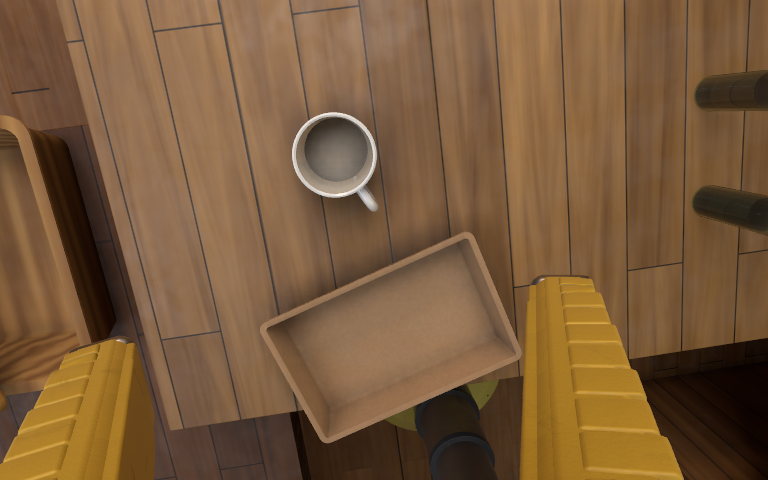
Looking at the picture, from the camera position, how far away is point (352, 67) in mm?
614

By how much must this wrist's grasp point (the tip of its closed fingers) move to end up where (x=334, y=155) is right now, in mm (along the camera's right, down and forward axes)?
(-47, -139, 467)

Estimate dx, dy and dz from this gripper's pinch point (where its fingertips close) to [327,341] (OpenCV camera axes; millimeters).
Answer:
(-63, 104, 528)

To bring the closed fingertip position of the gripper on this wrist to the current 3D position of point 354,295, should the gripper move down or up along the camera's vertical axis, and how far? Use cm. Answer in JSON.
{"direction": "down", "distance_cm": 4.0}

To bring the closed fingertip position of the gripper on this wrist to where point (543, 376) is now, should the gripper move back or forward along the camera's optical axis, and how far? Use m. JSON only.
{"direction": "back", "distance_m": 0.060}

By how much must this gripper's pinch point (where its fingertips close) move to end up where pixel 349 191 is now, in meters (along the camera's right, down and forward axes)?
(-0.023, -0.087, 0.389)

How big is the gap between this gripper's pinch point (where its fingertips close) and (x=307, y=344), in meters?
0.546

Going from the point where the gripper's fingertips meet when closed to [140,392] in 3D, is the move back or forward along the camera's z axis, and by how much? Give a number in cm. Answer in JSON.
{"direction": "back", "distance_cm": 2.5}

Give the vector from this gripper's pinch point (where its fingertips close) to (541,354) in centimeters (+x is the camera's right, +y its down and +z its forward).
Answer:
(4.9, -0.8, -5.1)

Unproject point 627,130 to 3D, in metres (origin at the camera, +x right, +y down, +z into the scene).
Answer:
(0.314, -0.141, 0.657)

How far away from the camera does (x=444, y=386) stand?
26.39 inches

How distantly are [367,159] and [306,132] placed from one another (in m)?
0.081

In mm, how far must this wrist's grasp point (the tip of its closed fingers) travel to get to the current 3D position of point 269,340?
498

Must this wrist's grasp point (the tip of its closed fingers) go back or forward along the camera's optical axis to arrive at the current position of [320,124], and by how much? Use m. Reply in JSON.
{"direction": "forward", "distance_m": 0.457}

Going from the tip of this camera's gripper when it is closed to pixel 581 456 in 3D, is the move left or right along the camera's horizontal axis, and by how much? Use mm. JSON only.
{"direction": "right", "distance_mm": 45}

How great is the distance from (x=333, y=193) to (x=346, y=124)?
11.3 centimetres

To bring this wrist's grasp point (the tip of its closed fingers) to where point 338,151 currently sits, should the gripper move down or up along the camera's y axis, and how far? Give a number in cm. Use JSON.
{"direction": "up", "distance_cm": 14.3}

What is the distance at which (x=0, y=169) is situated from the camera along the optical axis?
30.44 inches

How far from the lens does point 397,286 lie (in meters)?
0.681

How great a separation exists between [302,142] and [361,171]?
0.080 meters
